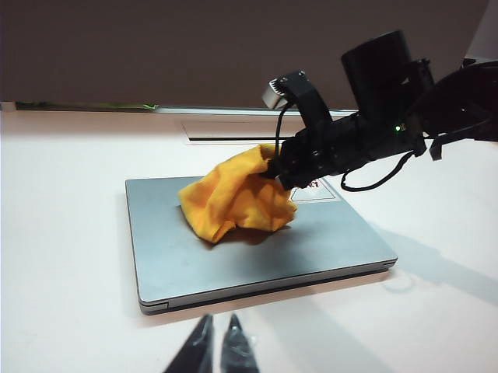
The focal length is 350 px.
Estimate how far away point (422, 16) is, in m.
0.833
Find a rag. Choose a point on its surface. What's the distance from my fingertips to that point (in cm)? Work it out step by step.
Where the fingertips would meet: at (221, 328), depth ≈ 9.5 cm
Rag: at (234, 202), depth ≈ 43.4 cm
Forward = object depth - fingertip depth = 43.4 - 9.5 = 33.9 cm
Right of the fingertips ≈ -1.7 cm
Down from the fingertips ≈ -1.9 cm
Distance = √(forward² + right² + down²) = √(33.9² + (-1.7)² + (-1.9)²) = 34.0 cm
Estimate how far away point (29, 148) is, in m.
0.572
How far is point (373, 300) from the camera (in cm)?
41.8
